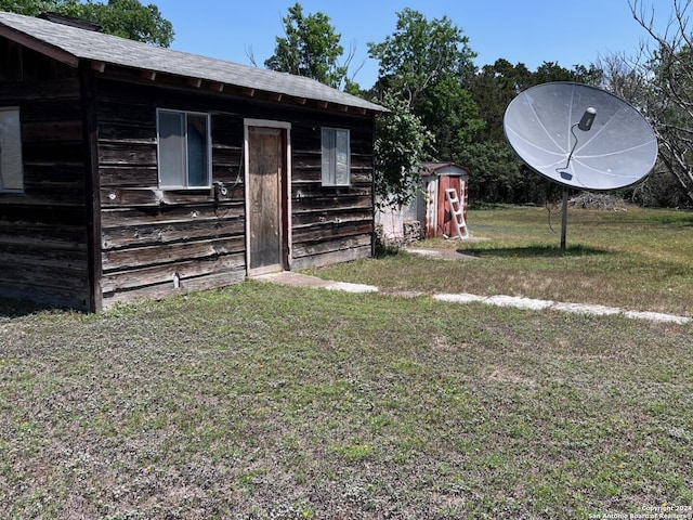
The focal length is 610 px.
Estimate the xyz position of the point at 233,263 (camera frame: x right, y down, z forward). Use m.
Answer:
(-1.65, 0.06, 8.87)

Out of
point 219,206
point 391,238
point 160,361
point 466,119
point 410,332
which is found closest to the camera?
point 160,361

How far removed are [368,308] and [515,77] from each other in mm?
45515

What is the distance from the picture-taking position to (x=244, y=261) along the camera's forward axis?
29.8 feet

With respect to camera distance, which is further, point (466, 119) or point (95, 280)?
point (466, 119)

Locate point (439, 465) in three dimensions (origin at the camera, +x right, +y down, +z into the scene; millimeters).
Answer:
(507, 1123, 3332)

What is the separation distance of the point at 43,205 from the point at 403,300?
4528 mm

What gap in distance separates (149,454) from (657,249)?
1383cm

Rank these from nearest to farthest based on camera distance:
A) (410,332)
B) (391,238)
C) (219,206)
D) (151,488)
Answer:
(151,488), (410,332), (219,206), (391,238)

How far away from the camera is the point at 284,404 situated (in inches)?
166

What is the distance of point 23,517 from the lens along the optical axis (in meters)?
2.84

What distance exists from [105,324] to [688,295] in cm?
744

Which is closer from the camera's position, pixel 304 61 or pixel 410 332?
pixel 410 332

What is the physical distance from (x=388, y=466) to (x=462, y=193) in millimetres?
14336

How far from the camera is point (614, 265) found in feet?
36.7

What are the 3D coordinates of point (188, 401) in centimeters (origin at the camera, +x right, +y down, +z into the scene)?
(-110, 99, 426)

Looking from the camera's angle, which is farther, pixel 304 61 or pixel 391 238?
pixel 304 61

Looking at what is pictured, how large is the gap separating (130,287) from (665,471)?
5975mm

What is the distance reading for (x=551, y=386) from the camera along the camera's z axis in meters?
4.59

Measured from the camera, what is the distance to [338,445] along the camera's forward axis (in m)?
3.57

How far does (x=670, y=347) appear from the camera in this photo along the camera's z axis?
5.66 metres

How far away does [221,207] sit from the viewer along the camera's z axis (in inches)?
338

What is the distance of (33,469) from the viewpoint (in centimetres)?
329
